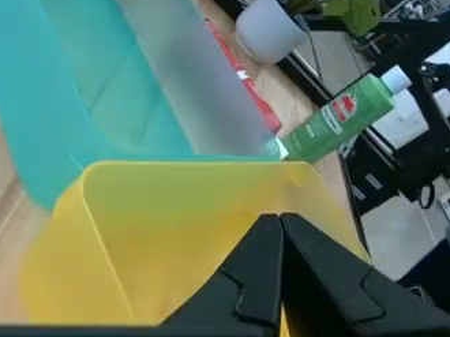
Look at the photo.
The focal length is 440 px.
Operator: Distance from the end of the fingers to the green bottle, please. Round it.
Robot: 0.41 m
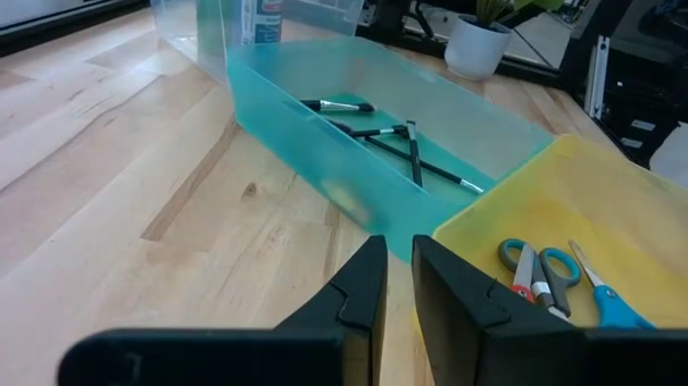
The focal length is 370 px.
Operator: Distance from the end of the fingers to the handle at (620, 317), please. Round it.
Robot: 0.23 m
